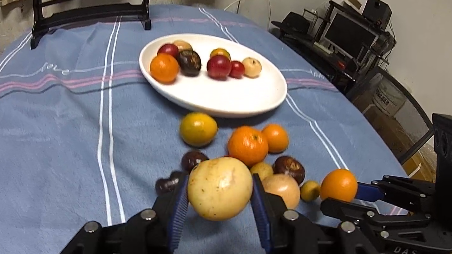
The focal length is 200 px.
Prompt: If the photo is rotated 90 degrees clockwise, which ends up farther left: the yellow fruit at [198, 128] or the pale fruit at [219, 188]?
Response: the pale fruit

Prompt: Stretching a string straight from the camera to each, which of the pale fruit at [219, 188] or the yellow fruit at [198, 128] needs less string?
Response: the pale fruit

